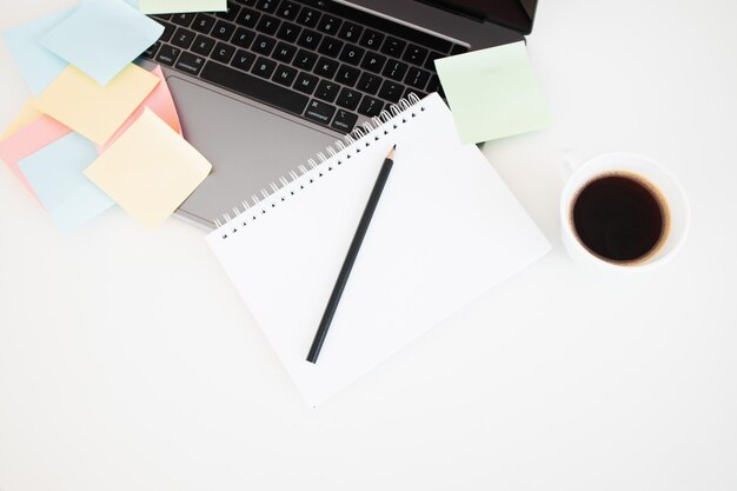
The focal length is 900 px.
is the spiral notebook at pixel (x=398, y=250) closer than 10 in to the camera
no

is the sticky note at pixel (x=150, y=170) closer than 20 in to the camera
no

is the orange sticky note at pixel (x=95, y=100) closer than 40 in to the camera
yes

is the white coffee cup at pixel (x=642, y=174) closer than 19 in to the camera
no

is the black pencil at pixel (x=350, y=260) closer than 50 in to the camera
yes

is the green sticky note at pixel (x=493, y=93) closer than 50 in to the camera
yes

